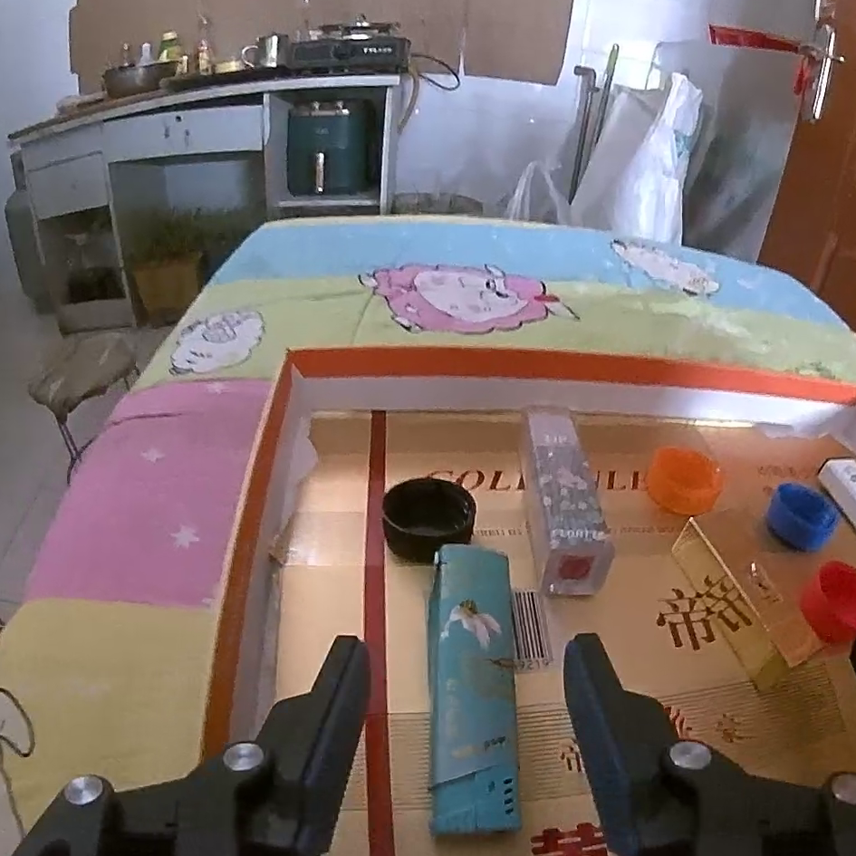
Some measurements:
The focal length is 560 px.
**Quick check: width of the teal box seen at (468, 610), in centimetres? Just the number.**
2.1

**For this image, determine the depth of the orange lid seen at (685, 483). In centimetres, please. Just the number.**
20.2

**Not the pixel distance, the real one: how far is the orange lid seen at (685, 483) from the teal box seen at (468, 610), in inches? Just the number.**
4.1

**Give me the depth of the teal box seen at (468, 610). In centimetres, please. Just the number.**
14.9

